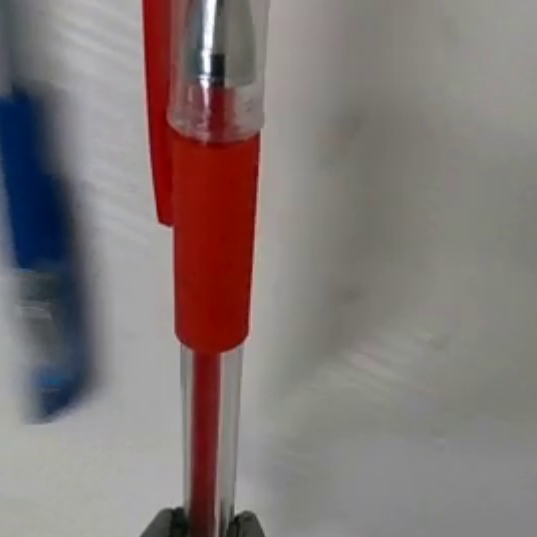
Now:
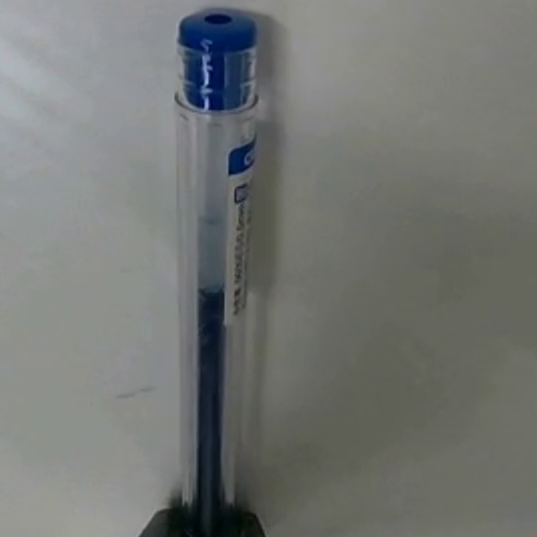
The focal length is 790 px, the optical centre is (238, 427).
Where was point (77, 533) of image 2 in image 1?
out of view
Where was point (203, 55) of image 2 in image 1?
moved
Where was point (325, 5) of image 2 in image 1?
out of view
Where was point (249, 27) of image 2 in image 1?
out of view
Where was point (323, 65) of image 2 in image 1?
out of view
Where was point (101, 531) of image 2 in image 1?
out of view
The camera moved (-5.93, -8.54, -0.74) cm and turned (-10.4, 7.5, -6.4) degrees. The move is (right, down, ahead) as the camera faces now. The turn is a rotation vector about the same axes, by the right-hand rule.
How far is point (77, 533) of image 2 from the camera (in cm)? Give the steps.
Same point in image 1: out of view, so can't triangulate
Depth by eye: about 15.6 cm
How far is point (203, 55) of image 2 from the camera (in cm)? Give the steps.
Same point in image 1: it moved, so can't triangulate
Depth by eye: about 8.3 cm
